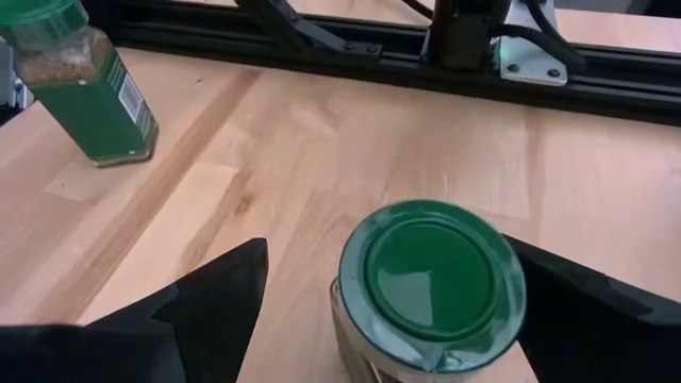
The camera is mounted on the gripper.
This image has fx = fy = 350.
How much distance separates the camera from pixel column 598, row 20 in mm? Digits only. 366
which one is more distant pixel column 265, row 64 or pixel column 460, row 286 pixel column 265, row 64
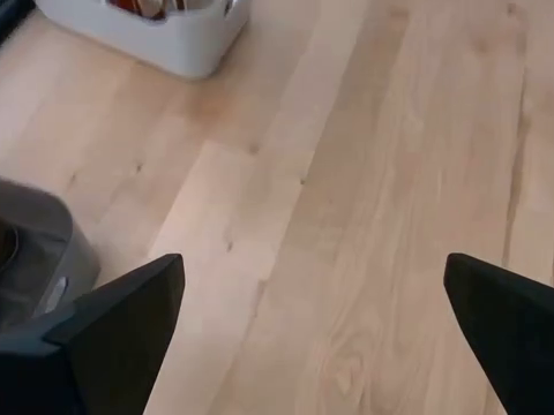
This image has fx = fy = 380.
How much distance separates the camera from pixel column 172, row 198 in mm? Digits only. 304
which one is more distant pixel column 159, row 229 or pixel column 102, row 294 pixel column 159, row 229
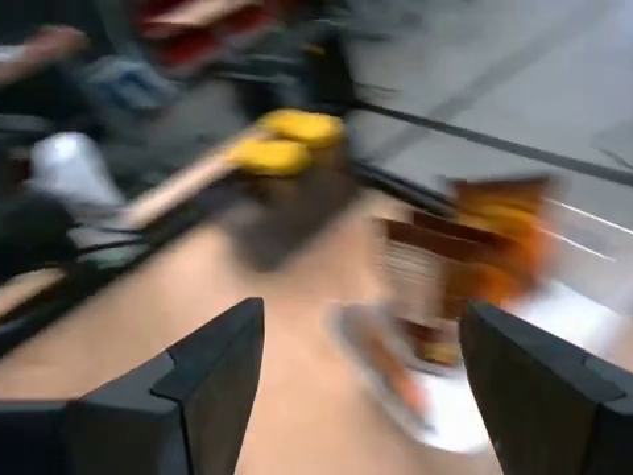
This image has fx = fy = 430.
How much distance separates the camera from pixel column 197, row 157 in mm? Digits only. 2936
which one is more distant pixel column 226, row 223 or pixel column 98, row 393 pixel column 226, row 223
